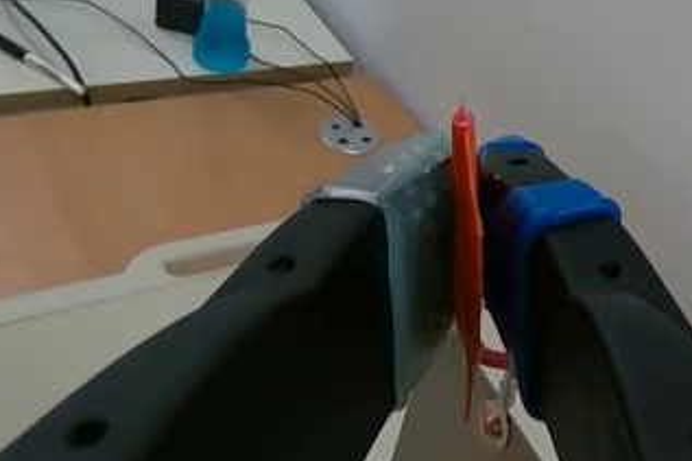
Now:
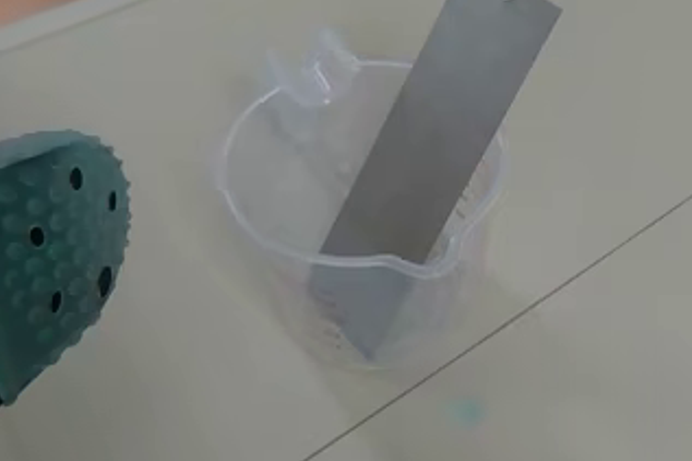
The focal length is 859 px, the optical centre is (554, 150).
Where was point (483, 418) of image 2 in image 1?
out of view
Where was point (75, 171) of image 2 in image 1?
on the gripper
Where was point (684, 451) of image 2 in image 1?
out of view
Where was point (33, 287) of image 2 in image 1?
on the gripper
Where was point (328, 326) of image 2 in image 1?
out of view
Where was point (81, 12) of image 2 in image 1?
out of view
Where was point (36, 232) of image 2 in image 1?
on the gripper
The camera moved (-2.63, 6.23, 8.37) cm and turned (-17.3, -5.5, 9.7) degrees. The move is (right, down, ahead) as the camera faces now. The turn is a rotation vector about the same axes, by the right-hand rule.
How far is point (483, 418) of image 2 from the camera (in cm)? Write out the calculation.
In image 1: out of view, so can't triangulate
Depth by eye ≈ 32.4 cm
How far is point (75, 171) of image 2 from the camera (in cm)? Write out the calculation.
In image 1: it moves with the camera, so can't triangulate
Depth by eye ≈ 10.0 cm
